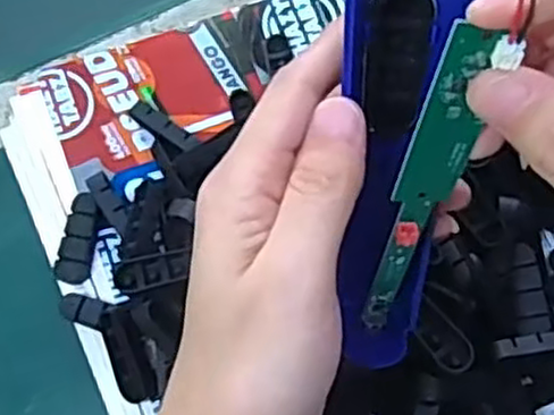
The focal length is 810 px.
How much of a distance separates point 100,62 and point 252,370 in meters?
0.280

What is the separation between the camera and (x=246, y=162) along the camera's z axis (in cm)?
25.0

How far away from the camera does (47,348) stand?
1.408 ft

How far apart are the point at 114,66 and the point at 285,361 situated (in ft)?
0.920

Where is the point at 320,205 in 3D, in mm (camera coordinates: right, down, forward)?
(13, 0, 238)

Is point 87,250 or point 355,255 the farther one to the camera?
point 87,250

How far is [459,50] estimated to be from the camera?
0.214 m

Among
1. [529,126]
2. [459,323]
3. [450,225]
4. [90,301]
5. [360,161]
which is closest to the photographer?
[529,126]

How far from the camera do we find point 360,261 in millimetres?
308

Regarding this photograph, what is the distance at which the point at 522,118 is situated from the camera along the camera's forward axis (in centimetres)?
21.5

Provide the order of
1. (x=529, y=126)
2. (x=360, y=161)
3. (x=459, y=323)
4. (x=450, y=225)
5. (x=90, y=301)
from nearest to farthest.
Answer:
1. (x=529, y=126)
2. (x=360, y=161)
3. (x=450, y=225)
4. (x=459, y=323)
5. (x=90, y=301)

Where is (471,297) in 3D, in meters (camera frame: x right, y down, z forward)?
(0.089, 0.041, 0.368)

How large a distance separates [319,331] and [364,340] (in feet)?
0.256

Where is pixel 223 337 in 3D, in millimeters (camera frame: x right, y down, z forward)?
(-16, 38, 235)

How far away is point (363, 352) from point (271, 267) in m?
0.088

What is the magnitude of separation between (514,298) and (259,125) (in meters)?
0.195

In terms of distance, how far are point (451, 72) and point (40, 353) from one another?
29.3cm

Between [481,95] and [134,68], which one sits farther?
[134,68]

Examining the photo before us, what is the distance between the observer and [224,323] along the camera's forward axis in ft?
0.769

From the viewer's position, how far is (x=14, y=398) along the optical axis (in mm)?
422

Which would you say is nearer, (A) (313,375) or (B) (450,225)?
(A) (313,375)

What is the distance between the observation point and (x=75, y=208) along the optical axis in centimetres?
43.7

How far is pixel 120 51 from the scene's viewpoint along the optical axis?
18.33 inches
